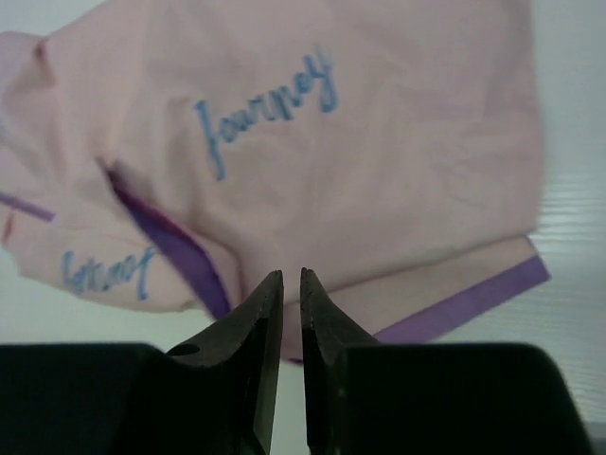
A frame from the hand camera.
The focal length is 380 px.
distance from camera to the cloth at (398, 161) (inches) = 9.9
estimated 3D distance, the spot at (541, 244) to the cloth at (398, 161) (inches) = 4.0
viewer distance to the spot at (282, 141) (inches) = 11.0
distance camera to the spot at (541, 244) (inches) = 8.9
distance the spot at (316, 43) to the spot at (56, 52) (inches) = 10.7
